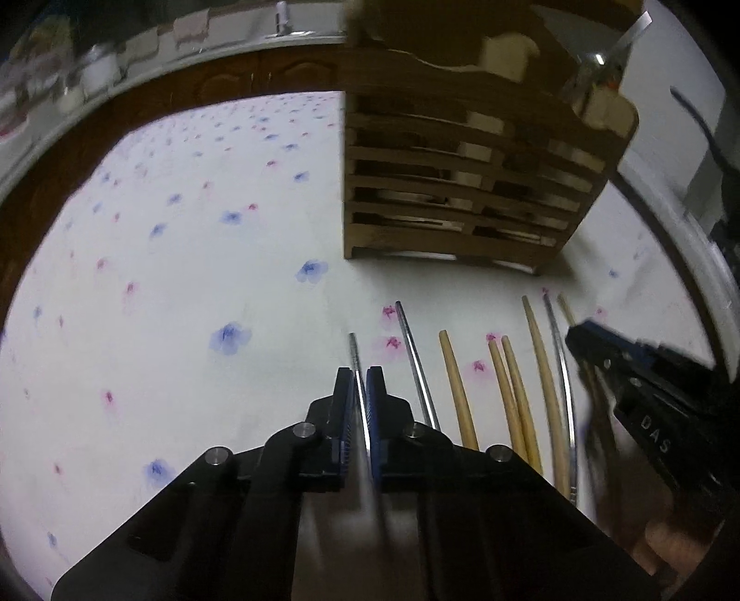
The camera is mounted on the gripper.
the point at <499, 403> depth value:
0.123 metres
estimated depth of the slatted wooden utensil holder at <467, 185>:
0.121 metres
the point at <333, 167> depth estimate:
0.221 metres
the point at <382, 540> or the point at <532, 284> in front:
the point at <382, 540>
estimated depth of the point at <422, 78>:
0.079 metres
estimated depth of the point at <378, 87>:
0.084 metres
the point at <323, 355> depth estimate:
0.134 metres
